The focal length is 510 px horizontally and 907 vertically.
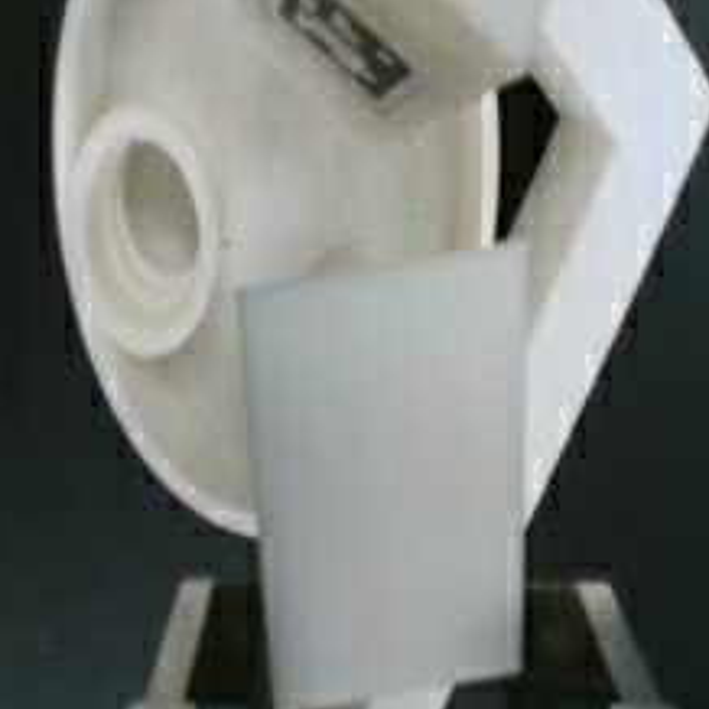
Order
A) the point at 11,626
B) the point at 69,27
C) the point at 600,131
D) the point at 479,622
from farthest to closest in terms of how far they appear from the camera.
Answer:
the point at 11,626 > the point at 600,131 > the point at 69,27 > the point at 479,622

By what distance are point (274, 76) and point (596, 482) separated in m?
0.136

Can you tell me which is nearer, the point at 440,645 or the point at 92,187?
the point at 440,645

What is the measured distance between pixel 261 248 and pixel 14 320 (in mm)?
73

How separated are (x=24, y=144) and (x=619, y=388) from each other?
188mm

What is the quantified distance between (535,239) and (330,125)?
0.060m

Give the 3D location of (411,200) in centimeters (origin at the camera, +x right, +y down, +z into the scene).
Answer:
(1.6, -2.5, 14.5)

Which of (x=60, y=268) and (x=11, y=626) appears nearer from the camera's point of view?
(x=60, y=268)

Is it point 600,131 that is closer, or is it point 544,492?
point 600,131

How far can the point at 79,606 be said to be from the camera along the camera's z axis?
169 mm

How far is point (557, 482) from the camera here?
0.599 ft

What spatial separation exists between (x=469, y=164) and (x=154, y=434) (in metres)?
0.090

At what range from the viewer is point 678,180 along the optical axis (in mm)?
131

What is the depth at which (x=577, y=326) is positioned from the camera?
0.136 metres

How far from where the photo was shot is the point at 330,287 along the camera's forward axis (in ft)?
0.221

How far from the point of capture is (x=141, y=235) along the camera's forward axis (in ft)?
0.452

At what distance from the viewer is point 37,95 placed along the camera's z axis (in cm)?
13.7

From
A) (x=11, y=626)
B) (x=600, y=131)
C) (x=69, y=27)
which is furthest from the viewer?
(x=11, y=626)

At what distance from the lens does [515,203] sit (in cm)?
15.6

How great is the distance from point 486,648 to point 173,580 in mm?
125

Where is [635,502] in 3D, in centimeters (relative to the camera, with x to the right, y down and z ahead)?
(10.3, 3.0, 18.8)

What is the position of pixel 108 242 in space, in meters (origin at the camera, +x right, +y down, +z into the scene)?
(-0.063, -0.016, 0.132)

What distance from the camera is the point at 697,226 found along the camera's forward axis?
16.8 centimetres
